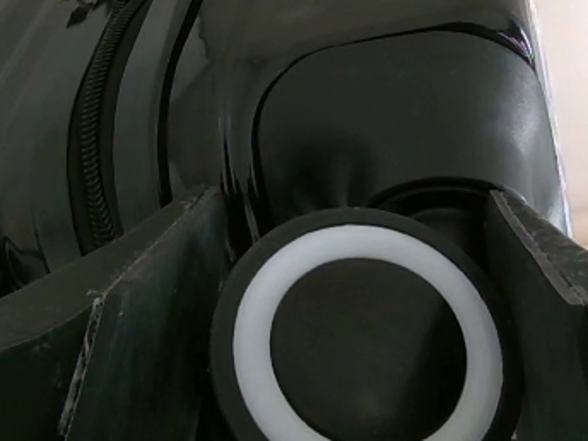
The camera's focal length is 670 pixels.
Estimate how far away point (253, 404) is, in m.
0.100
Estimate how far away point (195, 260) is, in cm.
12.4
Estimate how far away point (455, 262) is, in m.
0.118
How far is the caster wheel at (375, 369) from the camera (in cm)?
10.9
